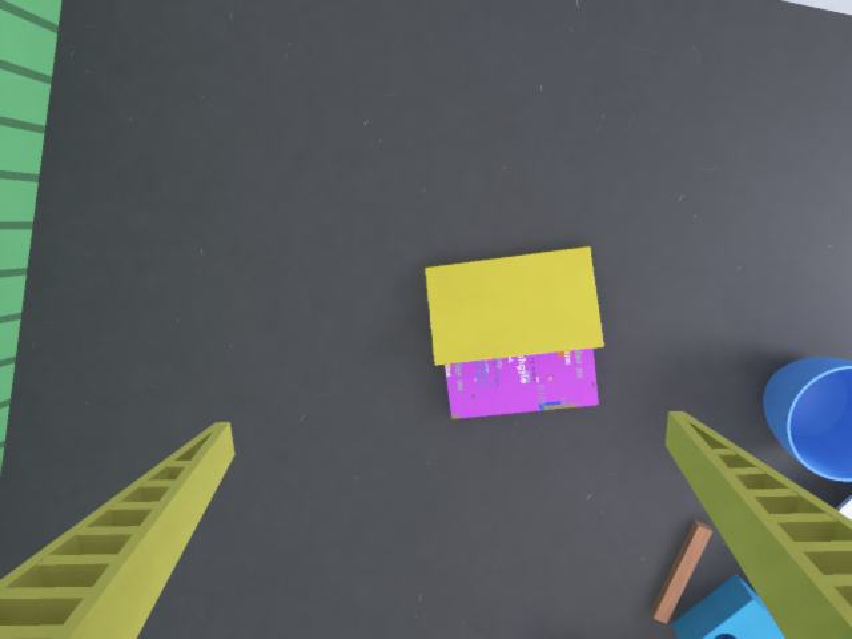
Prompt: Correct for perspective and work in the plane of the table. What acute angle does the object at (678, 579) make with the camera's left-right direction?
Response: 70°

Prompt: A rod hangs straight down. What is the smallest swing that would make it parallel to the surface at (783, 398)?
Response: 2°

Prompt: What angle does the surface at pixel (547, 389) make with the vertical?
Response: 90°

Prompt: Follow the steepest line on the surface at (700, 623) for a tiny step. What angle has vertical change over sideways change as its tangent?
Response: 90°

